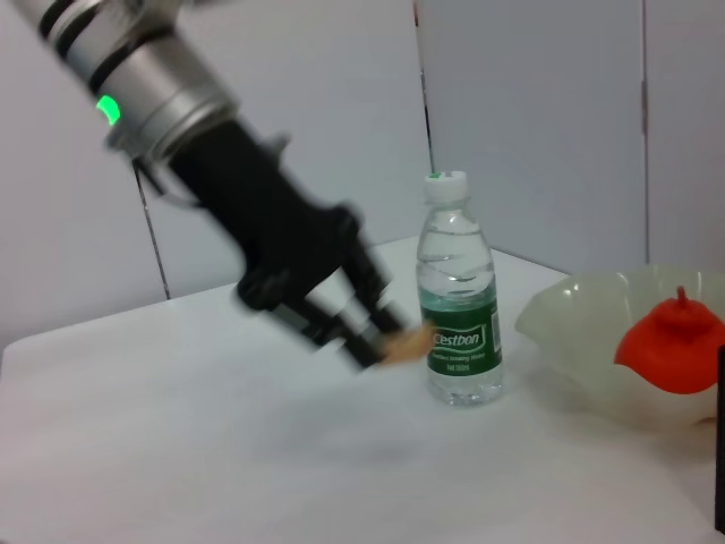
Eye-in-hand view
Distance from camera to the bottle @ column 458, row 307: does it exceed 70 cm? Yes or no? No
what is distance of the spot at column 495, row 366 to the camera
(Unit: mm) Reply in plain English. From the viewpoint of this photo, the spot at column 495, row 366 is 531 mm away.
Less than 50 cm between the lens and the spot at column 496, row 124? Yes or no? No
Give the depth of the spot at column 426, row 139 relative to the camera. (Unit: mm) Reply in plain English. The spot at column 426, row 139 appears at a camera distance of 985 mm.
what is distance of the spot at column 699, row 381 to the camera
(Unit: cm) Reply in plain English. The spot at column 699, row 381 sits 45.9 cm from the camera.
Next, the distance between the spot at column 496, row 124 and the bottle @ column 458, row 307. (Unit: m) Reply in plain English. distance from the spot at column 496, row 124 to the bottle @ column 458, row 307 is roughly 0.394 m
